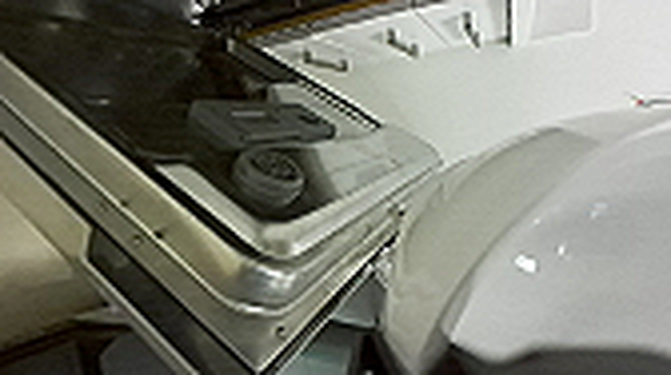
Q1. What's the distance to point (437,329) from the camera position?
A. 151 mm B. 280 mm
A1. A. 151 mm

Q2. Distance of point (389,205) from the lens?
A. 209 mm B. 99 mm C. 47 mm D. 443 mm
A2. D. 443 mm

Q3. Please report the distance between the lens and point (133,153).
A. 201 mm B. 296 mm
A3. B. 296 mm

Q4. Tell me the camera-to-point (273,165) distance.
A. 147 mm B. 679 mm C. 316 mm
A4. C. 316 mm

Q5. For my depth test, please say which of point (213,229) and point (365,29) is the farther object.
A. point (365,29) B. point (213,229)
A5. A. point (365,29)

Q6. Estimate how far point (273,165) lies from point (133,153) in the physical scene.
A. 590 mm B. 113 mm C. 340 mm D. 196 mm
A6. B. 113 mm

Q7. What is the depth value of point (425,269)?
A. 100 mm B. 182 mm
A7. B. 182 mm

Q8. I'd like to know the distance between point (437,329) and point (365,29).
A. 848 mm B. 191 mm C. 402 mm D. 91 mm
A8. A. 848 mm

